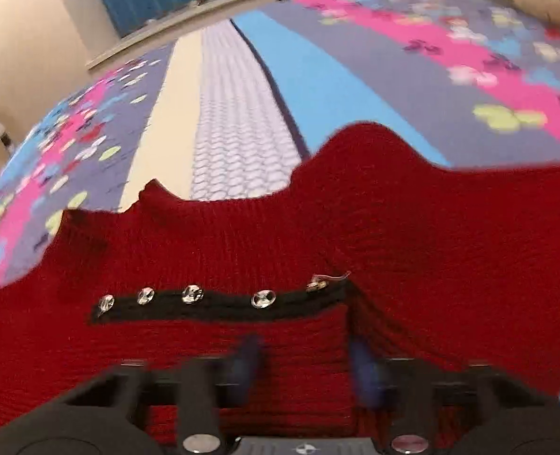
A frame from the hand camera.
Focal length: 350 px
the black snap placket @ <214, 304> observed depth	6.3 inches
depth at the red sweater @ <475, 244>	5.9 inches
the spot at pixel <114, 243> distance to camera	8.9 inches
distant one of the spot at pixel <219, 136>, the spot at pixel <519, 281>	the spot at pixel <219, 136>
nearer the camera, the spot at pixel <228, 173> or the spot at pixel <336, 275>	the spot at pixel <336, 275>
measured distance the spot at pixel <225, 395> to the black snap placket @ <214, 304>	3.3 inches
